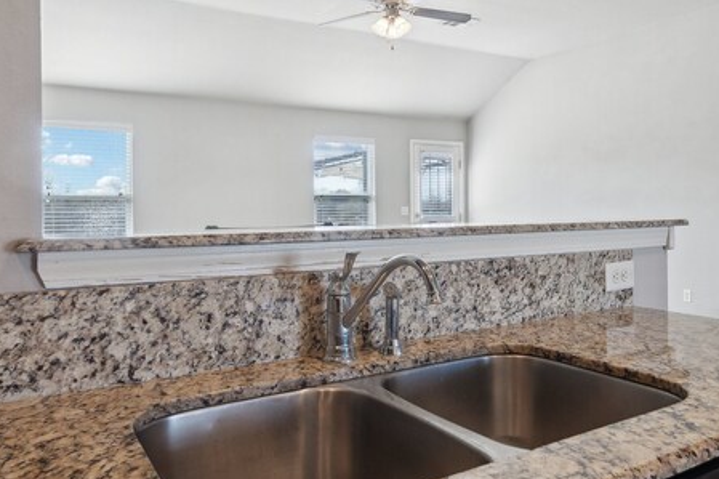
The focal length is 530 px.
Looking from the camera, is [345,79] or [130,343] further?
[345,79]

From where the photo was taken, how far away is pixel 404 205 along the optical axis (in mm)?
7313

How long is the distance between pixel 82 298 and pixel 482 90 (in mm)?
6677

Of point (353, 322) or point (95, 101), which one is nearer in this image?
point (353, 322)

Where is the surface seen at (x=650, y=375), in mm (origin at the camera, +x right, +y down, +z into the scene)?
(517, 240, 945)

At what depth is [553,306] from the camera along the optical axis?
1.40 m

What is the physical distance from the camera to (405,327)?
3.86 ft

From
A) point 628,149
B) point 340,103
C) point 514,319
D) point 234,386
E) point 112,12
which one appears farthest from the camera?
point 340,103

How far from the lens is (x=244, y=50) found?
207 inches

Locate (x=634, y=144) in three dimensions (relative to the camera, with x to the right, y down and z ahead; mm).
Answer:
(2728, -937, 5166)

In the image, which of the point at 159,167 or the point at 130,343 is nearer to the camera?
the point at 130,343

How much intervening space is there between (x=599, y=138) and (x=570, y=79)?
81 cm

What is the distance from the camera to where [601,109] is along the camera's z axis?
5.51m

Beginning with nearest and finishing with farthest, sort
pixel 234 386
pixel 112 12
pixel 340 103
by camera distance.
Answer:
pixel 234 386 → pixel 112 12 → pixel 340 103

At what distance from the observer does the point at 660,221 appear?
1.59 meters

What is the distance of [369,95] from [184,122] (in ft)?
7.14

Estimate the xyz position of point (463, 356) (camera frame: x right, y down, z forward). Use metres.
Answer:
(0.22, 0.24, 1.12)

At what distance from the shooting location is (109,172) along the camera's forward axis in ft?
18.1

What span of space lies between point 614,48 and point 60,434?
233 inches

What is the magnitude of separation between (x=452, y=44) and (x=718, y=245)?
3.28 meters

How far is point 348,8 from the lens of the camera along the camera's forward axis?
4613 mm

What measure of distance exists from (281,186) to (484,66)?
2.88 m

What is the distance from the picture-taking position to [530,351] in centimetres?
114
